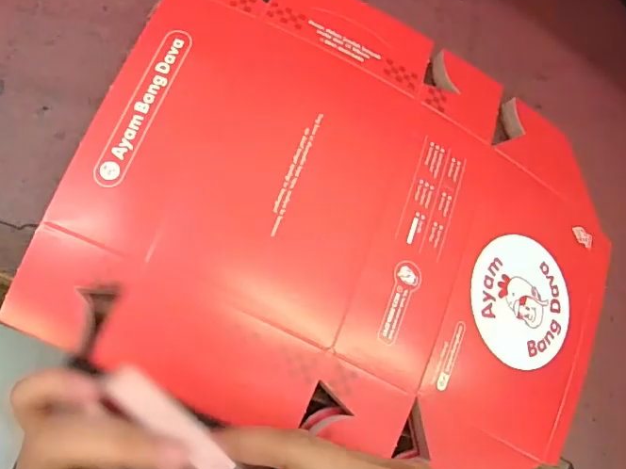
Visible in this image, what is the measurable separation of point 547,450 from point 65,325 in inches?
12.00

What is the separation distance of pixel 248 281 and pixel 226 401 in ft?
0.21

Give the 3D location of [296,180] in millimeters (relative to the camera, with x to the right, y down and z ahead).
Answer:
(-8, -30, 325)

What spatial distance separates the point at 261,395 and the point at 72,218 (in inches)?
5.27

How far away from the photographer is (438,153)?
363mm

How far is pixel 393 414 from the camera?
31.1cm

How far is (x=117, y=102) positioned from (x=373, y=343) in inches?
7.58

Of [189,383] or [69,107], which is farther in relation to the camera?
[69,107]

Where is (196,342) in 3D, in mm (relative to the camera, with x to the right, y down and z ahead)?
(-59, 55, 286)

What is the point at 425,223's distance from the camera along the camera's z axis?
0.35 metres

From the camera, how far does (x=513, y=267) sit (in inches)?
14.16

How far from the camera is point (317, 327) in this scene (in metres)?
0.31

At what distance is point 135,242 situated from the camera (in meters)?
0.29

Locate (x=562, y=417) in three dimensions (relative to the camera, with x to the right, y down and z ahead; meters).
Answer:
(0.173, 0.107, 0.351)

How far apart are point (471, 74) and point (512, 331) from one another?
17.3 cm

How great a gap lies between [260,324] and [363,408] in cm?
7.3

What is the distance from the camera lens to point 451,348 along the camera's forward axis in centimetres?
33.3

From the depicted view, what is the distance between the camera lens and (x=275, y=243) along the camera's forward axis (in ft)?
1.02

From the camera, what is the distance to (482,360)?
338 mm
